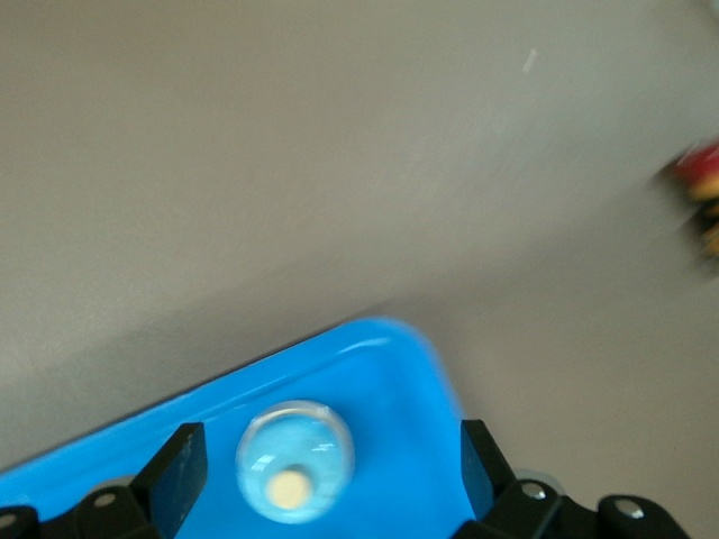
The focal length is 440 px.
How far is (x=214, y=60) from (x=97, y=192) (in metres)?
0.104

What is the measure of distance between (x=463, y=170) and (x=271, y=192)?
11.6 centimetres

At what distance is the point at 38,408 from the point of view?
10.11 inches

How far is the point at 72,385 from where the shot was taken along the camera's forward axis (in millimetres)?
257

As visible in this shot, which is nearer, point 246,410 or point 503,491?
point 503,491

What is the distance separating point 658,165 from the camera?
0.882 ft

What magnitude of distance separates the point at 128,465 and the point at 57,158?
0.612 feet

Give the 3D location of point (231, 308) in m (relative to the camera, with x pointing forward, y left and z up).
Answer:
(0.260, 0.078, -0.022)

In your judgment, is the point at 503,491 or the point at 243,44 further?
the point at 243,44

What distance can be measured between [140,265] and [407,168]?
0.169 meters

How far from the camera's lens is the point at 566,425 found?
0.899ft

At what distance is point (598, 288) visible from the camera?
0.271 meters

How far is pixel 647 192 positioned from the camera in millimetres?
269

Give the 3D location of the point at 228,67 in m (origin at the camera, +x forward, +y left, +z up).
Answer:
(0.254, 0.078, 0.120)

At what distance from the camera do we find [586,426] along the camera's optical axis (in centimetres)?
27.5

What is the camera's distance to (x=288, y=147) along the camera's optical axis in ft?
0.845

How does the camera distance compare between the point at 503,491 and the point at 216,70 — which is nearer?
the point at 503,491

